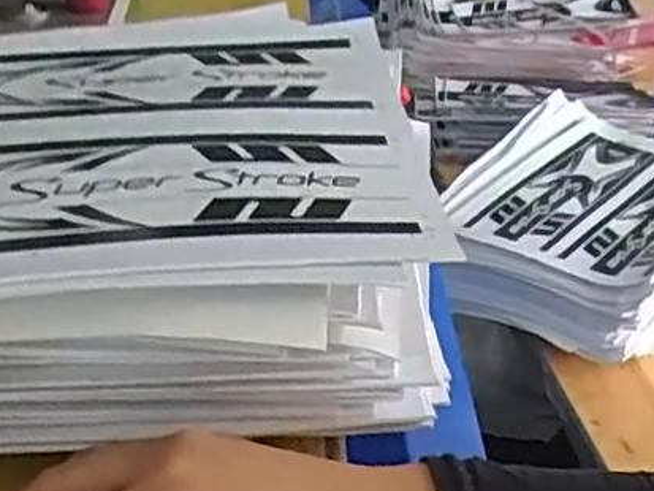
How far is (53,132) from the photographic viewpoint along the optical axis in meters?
0.42

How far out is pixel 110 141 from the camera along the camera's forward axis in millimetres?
408

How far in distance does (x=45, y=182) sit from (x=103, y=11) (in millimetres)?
320

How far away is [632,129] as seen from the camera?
1.12m

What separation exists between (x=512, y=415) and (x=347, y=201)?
998mm

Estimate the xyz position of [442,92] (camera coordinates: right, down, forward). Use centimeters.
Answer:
(15.2, -20.1, 122.9)

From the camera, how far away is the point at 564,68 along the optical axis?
1322 millimetres

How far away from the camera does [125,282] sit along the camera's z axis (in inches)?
12.54

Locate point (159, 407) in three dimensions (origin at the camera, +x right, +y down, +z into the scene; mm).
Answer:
(-64, 63, 369)

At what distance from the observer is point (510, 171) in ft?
3.27

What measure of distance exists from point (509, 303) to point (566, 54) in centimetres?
58.7

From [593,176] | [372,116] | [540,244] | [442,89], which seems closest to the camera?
[372,116]

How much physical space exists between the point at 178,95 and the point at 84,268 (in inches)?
6.19

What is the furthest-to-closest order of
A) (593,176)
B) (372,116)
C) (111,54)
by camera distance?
(593,176) > (111,54) > (372,116)

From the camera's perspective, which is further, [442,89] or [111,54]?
[442,89]

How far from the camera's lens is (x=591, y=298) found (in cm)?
81.4

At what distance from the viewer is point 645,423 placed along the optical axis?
0.77m

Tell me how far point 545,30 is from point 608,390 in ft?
2.24

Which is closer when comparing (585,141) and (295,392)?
(295,392)

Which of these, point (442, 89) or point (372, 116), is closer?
point (372, 116)

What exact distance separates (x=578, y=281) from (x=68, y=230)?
0.57 m

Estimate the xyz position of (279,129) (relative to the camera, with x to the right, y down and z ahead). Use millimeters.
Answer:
(-20, -51, 421)

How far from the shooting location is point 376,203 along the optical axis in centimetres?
36.8
